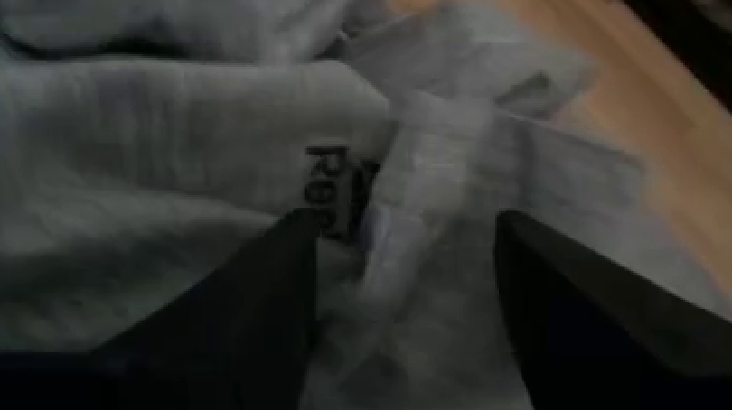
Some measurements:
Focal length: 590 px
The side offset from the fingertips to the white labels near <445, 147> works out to 0.4 inches to the right.
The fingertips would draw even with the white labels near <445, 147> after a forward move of 0.9 inches.
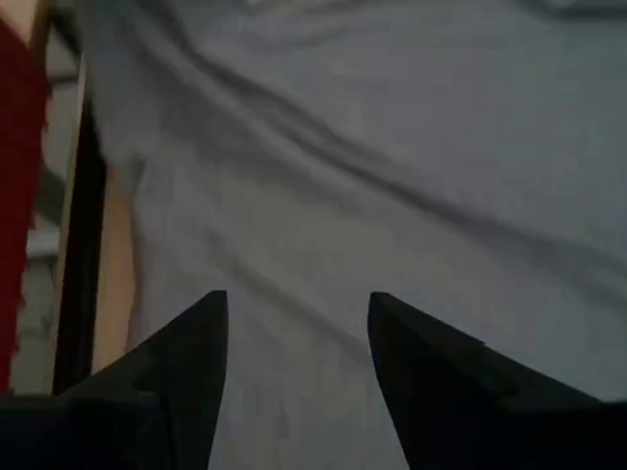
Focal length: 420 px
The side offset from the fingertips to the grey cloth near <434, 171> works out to 4.8 inches to the right.
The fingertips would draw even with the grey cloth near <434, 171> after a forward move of 9.4 inches.
